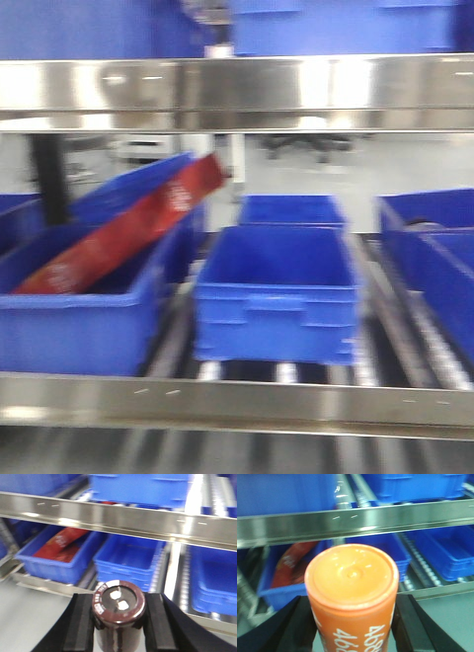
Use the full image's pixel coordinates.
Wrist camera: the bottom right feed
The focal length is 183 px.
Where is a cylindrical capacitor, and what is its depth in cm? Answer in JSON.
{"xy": [351, 578], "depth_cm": 9.4}
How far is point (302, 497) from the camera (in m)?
0.526
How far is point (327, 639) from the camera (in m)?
0.099
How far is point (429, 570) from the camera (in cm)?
120.3
